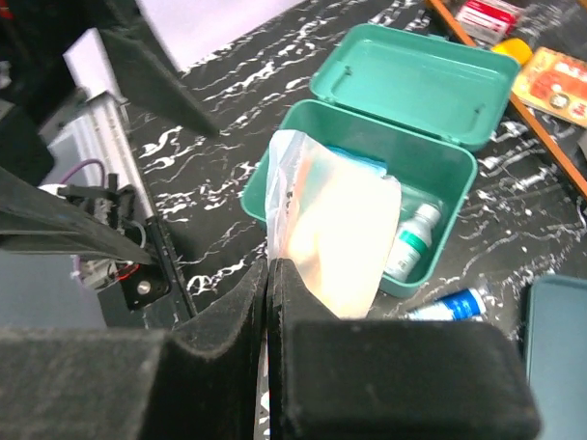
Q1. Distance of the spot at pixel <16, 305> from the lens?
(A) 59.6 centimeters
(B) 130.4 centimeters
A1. A

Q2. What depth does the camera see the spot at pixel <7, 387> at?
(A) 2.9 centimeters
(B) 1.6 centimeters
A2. A

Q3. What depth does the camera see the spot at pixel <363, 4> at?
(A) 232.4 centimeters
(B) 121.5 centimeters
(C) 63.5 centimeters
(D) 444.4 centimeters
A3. C

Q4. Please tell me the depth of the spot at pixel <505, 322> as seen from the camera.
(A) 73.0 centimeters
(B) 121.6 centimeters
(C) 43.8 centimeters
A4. C

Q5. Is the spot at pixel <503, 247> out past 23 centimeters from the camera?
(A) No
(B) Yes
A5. B

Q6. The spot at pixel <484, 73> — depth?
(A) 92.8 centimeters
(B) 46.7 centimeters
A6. B

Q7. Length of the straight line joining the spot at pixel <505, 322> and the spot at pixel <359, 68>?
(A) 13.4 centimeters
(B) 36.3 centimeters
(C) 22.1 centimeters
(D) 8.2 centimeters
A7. B

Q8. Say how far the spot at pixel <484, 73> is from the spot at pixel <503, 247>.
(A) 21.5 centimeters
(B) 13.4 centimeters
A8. A

